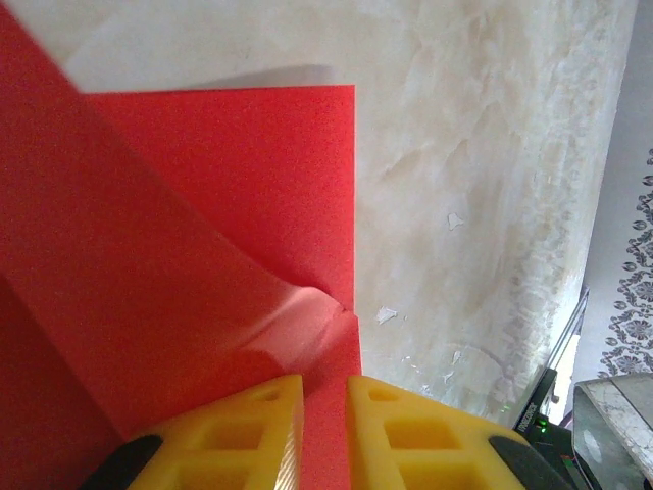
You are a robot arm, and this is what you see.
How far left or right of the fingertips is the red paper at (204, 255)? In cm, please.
left: 2.1 cm
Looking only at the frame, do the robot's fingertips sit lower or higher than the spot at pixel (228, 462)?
higher
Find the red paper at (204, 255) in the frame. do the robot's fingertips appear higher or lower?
lower
